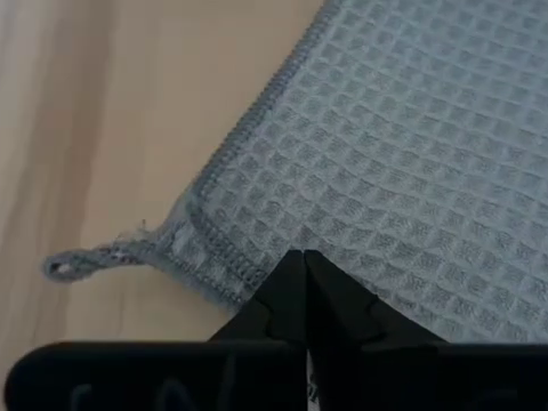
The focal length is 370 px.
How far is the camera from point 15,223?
0.101 metres

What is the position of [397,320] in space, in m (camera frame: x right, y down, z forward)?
(0.022, 0.021, 0.066)

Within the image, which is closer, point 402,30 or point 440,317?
point 440,317

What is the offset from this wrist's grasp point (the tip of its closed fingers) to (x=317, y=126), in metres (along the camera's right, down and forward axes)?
(0.003, -0.044, 0.002)

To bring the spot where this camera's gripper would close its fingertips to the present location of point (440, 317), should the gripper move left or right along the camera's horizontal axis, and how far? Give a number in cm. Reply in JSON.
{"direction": "right", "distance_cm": 3.3}

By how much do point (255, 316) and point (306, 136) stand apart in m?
0.062

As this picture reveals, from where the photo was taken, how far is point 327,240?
103 mm

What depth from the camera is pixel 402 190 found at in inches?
4.12

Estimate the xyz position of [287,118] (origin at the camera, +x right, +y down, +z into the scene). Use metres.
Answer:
(0.004, -0.026, 0.112)

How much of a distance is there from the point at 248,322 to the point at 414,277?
0.055m

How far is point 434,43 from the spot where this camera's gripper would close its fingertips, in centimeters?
8.2

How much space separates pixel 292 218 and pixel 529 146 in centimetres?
7.1

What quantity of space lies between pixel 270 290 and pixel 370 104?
6.7cm

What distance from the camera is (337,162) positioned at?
10.8 cm

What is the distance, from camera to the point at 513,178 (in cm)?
10.3

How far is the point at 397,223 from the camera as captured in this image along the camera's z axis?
0.102 meters

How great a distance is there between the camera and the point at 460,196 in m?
0.103

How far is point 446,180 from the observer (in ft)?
0.343

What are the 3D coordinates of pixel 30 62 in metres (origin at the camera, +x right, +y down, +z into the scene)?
(-0.075, -0.044, 0.113)

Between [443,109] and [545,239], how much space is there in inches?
1.80

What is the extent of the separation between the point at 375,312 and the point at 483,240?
0.050 m

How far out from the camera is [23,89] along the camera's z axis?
109 mm
